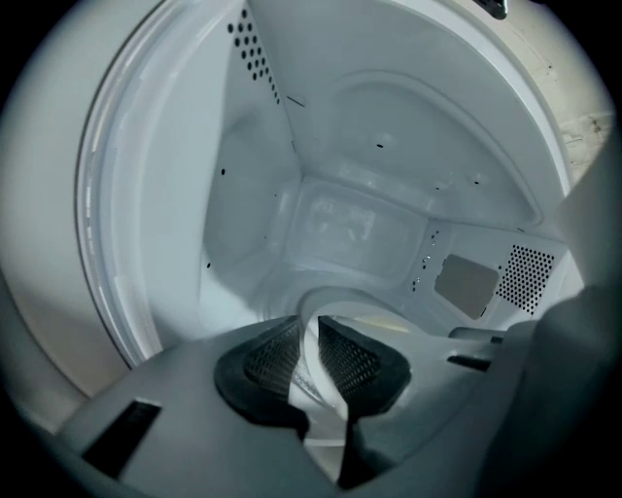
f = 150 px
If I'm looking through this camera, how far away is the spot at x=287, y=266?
26.3 centimetres
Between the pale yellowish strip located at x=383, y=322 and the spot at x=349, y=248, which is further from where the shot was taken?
The spot at x=349, y=248
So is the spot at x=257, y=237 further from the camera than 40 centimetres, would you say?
No
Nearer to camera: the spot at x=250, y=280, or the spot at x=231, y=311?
The spot at x=231, y=311
